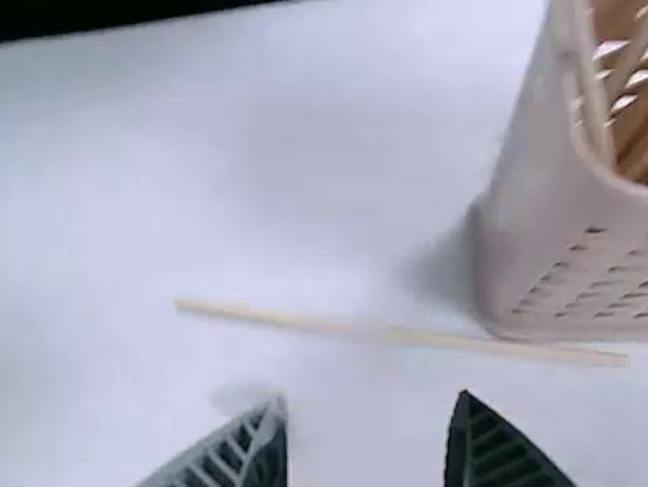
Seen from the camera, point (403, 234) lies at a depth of 12 in.
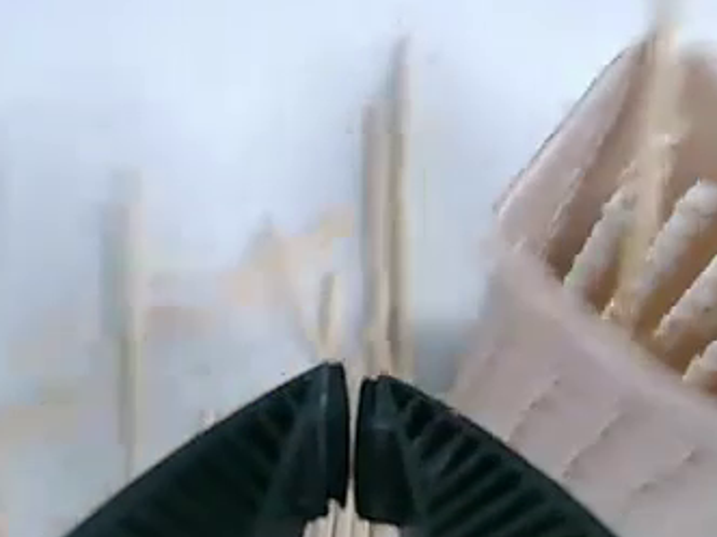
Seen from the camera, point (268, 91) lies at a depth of 16 in.
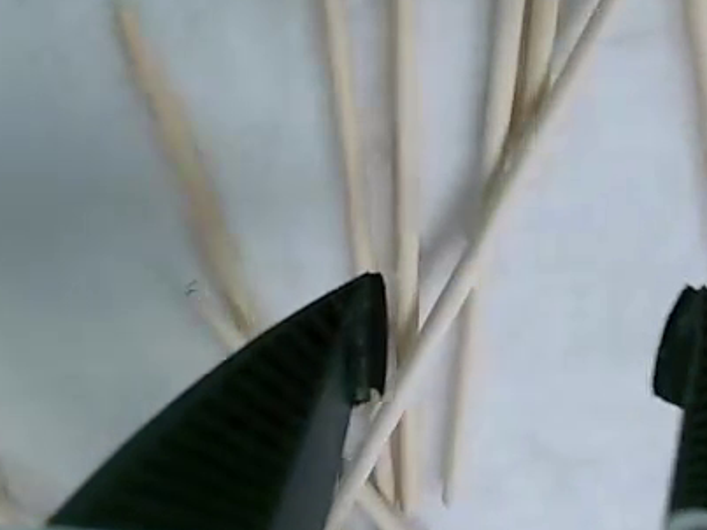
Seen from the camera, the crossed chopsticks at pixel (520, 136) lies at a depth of 7 in.
